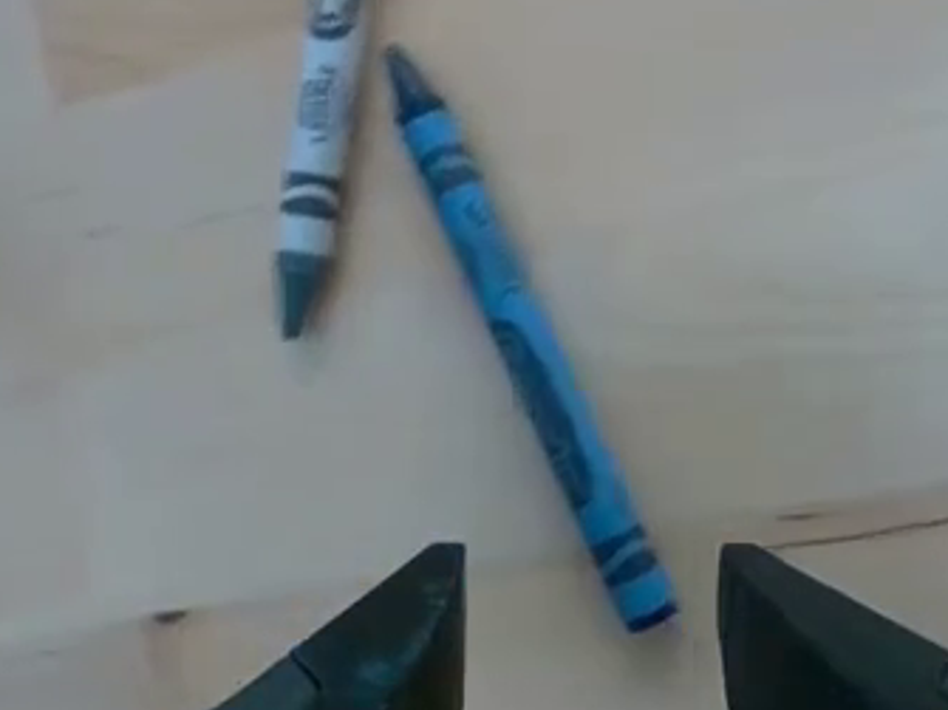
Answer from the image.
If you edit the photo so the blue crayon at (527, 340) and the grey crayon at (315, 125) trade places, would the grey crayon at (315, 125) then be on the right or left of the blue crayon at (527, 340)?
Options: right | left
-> right
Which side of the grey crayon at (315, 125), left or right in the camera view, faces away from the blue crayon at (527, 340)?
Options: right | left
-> left
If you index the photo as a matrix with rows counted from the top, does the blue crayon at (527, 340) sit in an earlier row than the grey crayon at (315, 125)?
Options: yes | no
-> no
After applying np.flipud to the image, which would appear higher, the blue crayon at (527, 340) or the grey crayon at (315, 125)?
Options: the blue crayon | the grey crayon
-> the blue crayon
